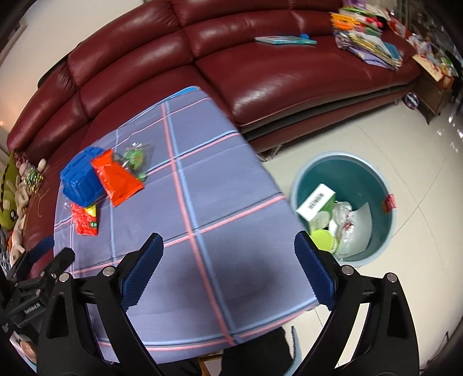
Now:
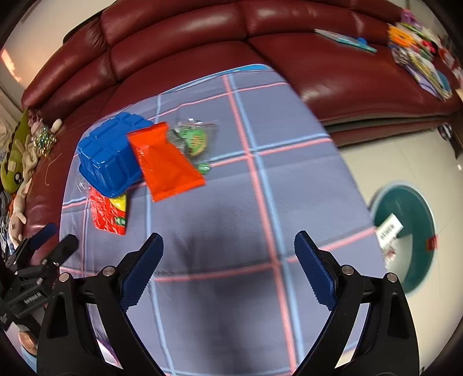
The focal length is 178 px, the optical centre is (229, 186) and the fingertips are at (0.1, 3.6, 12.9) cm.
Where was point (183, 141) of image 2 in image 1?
[126, 160]
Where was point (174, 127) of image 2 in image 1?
[120, 152]
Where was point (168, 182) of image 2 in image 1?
[120, 190]
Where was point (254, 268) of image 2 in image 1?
[176, 241]
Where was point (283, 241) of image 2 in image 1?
[195, 218]
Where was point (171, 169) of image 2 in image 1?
[120, 180]
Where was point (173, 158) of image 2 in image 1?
[120, 172]
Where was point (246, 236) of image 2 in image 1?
[170, 218]
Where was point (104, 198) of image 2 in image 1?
[81, 208]
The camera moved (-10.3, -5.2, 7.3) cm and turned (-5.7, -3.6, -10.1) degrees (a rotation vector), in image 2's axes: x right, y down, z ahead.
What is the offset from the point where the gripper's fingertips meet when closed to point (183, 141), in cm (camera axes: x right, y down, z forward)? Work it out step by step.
In image 1: (126, 160)
Lens distortion: too large to triangulate
Depth by eye ≈ 23.1 cm
Right of the camera ≈ -6.3 cm
Down from the camera ≈ -6.1 cm
Offset = (right, down, depth) - fingertips = (-6.3, -6.1, 23.1) - (0.1, 3.6, 12.9) = (-6.4, -9.7, 10.2) cm
Between the fingers? no
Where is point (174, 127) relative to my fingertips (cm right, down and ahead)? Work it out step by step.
In image 1: (120, 152)
Lens distortion: too large to triangulate
Depth by eye ≈ 31.1 cm
Right of the camera ≈ -10.4 cm
Down from the camera ≈ -10.9 cm
Offset = (right, down, depth) - fingertips = (-10.4, -10.9, 31.1) - (0.1, 3.6, 12.9) = (-10.5, -14.5, 18.2) cm
Between the fingers? no
